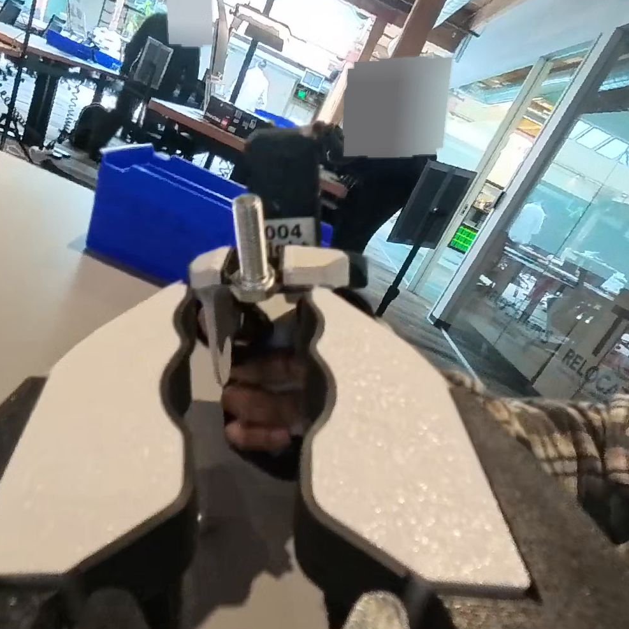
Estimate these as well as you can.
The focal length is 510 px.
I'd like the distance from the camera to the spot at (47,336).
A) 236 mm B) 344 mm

B

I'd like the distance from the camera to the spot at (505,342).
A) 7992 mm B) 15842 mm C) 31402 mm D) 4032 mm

D

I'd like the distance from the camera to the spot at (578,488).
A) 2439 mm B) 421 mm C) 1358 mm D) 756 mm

B

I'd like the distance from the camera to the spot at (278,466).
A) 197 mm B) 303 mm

B

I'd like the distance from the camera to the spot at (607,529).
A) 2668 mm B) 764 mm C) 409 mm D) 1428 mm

C

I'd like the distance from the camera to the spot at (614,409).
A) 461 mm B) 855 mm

A

